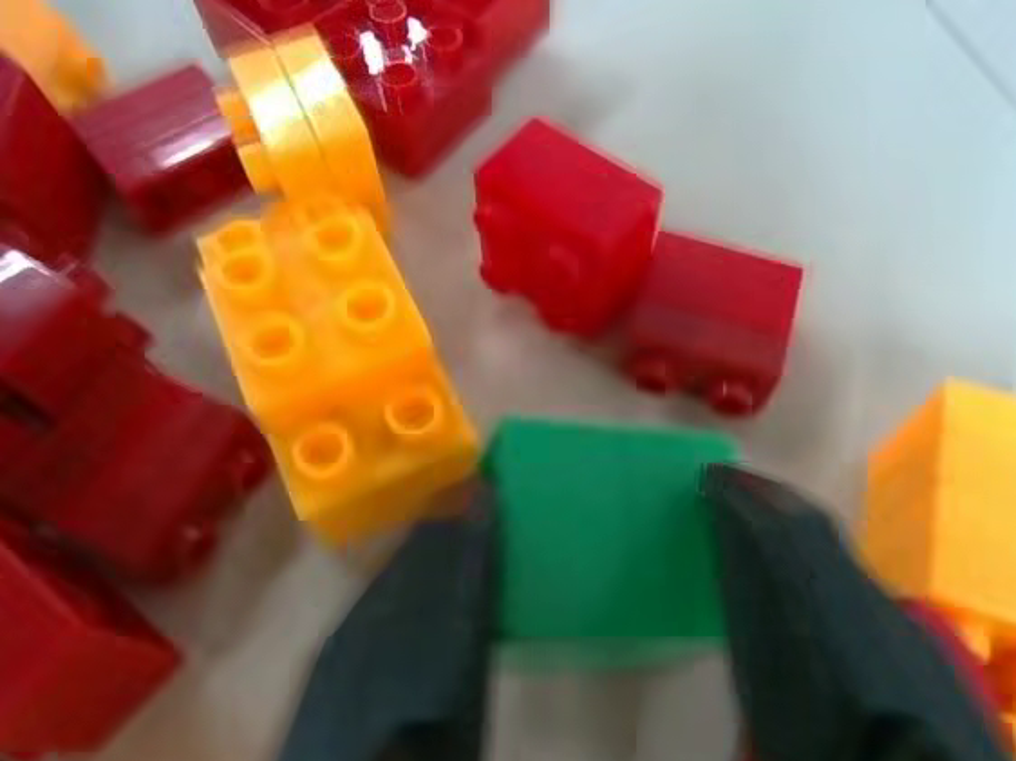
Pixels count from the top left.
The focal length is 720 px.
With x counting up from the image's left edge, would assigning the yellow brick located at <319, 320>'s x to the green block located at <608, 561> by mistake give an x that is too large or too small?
too small
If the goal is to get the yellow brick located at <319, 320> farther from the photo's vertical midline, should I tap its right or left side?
right
